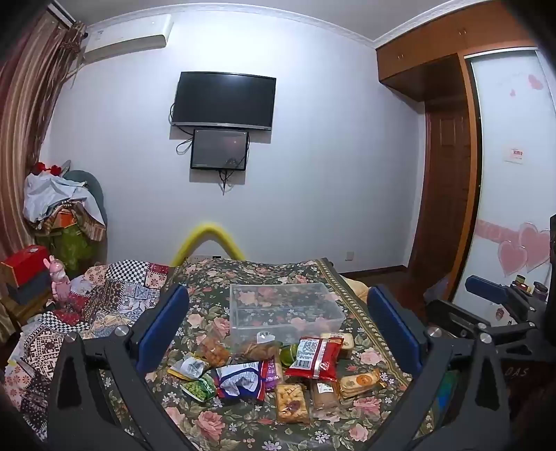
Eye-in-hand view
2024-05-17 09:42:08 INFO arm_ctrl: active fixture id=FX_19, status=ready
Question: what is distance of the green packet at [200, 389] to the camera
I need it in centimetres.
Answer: 27 centimeters.

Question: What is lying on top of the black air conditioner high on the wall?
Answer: The air conditioner is white, not black, and nothing can be seen lying on top of it.

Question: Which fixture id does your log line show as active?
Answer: It shows FX_19.

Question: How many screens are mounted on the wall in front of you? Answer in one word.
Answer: Two

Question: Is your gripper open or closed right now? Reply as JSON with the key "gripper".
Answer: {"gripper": "open"}

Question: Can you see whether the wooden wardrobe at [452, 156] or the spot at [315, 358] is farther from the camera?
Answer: The farther one is the wooden wardrobe.

